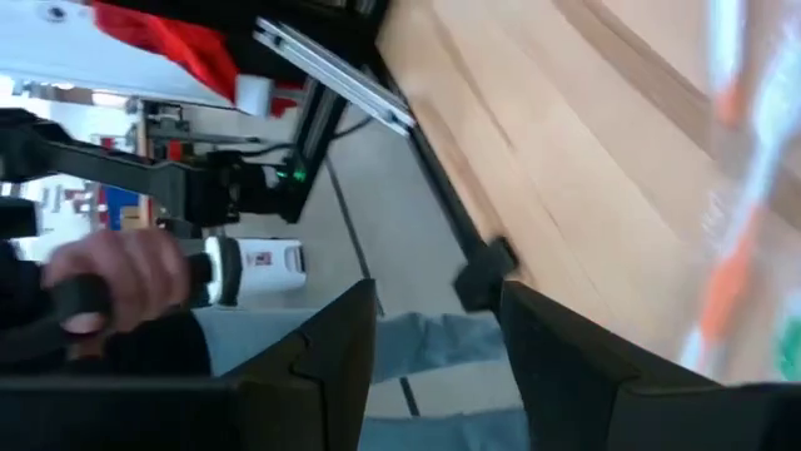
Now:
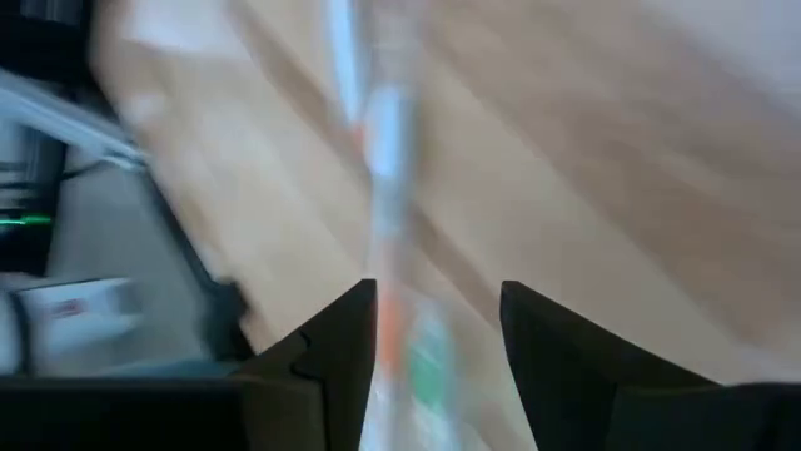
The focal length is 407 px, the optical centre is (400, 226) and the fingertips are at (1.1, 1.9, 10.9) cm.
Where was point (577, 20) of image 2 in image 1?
out of view
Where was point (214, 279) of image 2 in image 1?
[482, 239]
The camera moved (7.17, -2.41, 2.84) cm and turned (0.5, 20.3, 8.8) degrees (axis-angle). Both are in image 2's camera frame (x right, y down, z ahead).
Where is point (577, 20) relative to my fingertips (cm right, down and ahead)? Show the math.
In image 1: out of view, so can't triangulate
Depth by eye ≈ 11.6 cm
Right of the camera = (x − centre x) × depth / focal length = (577 − 400) × 11.6 / 407 = 5.0 cm
Down from the camera = (y − centre y) × depth / focal length = (20 − 226) × 11.6 / 407 = -5.9 cm
From the fingertips = (right, down, depth) − fingertips = (5.0, -5.9, 11.6) − (1.1, 1.9, 10.9) = (3.9, -7.8, 0.7) cm
Would the fingertips close on that exact spot? no
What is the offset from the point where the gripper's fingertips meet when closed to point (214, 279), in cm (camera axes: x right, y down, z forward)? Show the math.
In image 1: (482, 239)
Lens distortion: small
Without the rotation = (482, 239) rotated by (-0.5, -20.3, -8.8) degrees = (338, 241)
Parallax in x = 338 − 214 = 124 px
Pixels from centre = 338 − 400 = -62 px
Depth = (focal length × move right − pixels from centre × move ahead) / parallax = (407 × 7.17 − (-62) × 2.84) / 124 = (2918.19 − (-176.08)) / 124 = 3094.27 / 124 = 25.0 cm
Right of the camera = (x − centre x) × depth / focal length = (214 − 400) × 25.0 / 407 = -11.4 cm
Down from the camera = (y − centre y) × depth / focal length = (279 − 226) × 25.0 / 407 = 3.3 cm
From the fingertips = (right, down, depth) − fingertips = (-11.4, 3.3, 25.0) − (1.1, 1.9, 10.9) = (-12.5, 1.4, 14.1) cm
Would the fingertips close on that exact spot? no
